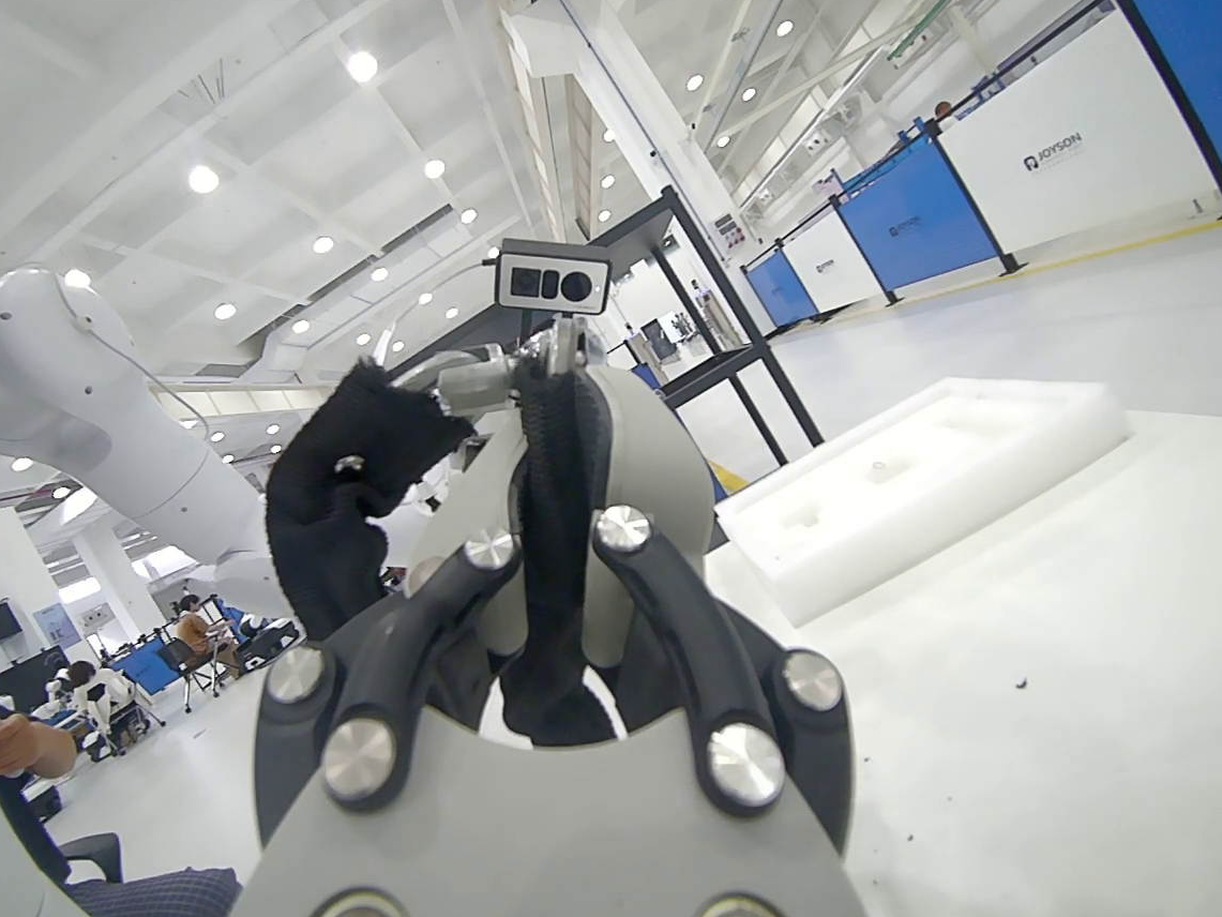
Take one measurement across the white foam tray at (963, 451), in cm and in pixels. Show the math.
Physical size ≈ 29.9 cm
Opposite edges: (754, 568), (1083, 383)
Apparent size = √((1083 - 754)² + (568 - 383)²) = 377 px
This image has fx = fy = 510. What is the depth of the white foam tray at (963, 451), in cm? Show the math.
Distance = focal length · physical size / apparent size = 510 · 29.9 / 377 = 40.4 cm
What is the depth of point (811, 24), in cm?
559.1
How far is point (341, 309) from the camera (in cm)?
675.2
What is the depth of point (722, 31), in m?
5.416
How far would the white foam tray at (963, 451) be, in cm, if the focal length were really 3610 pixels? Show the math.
Distance = focal length · physical size / apparent size = 3610 · 29.9 / 377 = 286.3 cm
